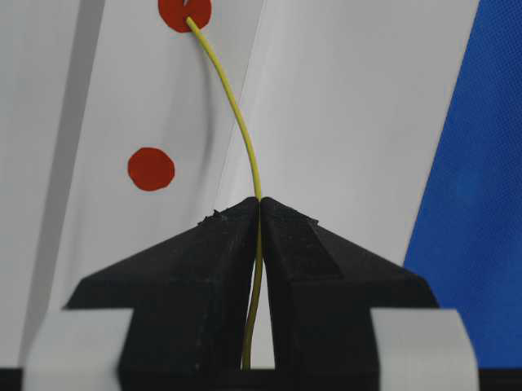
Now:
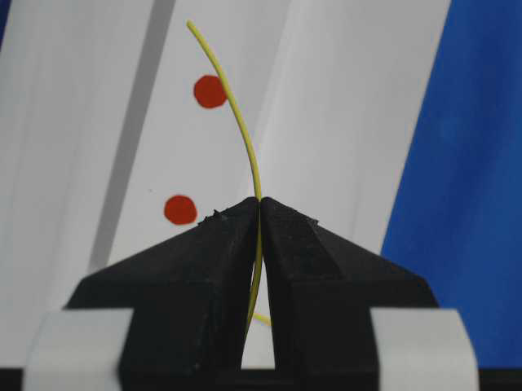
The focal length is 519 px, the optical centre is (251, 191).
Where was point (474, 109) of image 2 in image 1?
[504, 155]
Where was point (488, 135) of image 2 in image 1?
[521, 187]
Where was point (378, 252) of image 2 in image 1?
hidden
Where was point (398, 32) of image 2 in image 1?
[406, 59]
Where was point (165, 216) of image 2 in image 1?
hidden
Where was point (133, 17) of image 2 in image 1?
[50, 58]
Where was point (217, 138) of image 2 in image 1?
[166, 222]
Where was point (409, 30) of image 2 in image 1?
[421, 56]
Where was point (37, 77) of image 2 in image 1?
out of view
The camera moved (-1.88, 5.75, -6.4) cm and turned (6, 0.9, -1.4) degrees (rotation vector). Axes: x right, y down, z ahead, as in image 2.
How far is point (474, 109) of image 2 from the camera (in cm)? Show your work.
Same point in image 1: (504, 155)
Lens distortion: small
Corrected for the turn = (504, 155) rotated by (-6, -0.9, 1.4) degrees = (494, 216)
Parallax in y = 216 - 109 = 107 px
Pixels from centre = 216 - 191 = 25 px
Depth = (focal length · move down - pixels from centre · move ahead) / parallax = (519 · 5.75 - 25 · (-6.4)) / 107 = (2984.25 - (-160)) / 107 = 3144.25 / 107 = 29.4 cm
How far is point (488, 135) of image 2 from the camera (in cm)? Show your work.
Same point in image 1: (521, 187)
Lens distortion: small
Corrected for the turn = (521, 187) rotated by (-6, -0.9, 1.4) degrees = (511, 248)
Parallax in y = 248 - 135 = 113 px
Pixels from centre = 248 - 191 = 57 px
Depth = (focal length · move down - pixels from centre · move ahead) / parallax = (519 · 5.75 - 57 · (-6.4)) / 113 = (2984.25 - (-364.8)) / 113 = 3349.05 / 113 = 29.6 cm
